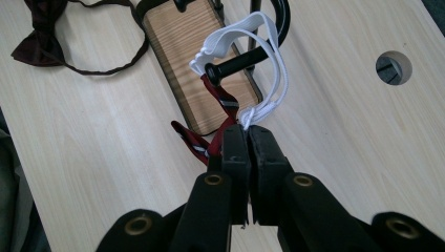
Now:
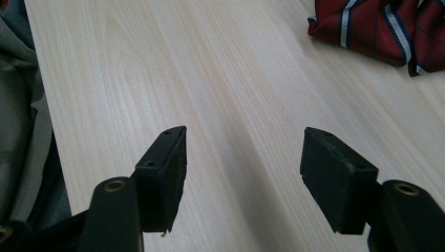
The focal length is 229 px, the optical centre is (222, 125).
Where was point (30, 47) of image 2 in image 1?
[8, 129]
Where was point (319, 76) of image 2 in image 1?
[188, 180]
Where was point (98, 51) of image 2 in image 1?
[60, 158]
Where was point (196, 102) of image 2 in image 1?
[121, 194]
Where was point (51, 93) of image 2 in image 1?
[33, 185]
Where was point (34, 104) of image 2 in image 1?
[16, 169]
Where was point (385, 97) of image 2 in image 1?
hidden
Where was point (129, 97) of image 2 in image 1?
[82, 189]
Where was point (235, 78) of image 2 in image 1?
[143, 179]
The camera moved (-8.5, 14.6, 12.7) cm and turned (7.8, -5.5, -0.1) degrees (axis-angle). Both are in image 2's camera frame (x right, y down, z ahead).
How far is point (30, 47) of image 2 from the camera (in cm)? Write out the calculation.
Match in image 1: (8, 129)
Lens distortion: small
With the camera's turn undone = (8, 129) rotated by (-7.8, 5.5, 0.1) degrees = (44, 159)
Shift in y = 159 − 47 = 112 px
Pixels from centre = 159 − 125 = 34 px
Depth = (focal length × move down − pixels from centre × move ahead) / shift = (229 × 14.6 − 34 × 12.7) / 112 = (3343.4 − 431.8) / 112 = 2911.6 / 112 = 26.0 cm
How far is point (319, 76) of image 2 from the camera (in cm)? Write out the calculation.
Match in image 1: (188, 180)
Lens distortion: small
With the camera's turn undone = (188, 180) rotated by (-7.8, 5.5, 0.1) degrees = (209, 214)
Shift in y = 214 − 76 = 138 px
Pixels from centre = 214 − 125 = 89 px
Depth = (focal length × move down − pixels from centre × move ahead) / shift = (229 × 14.6 − 89 × 12.7) / 138 = (3343.4 − 1130.3) / 138 = 2213.1 / 138 = 16.0 cm
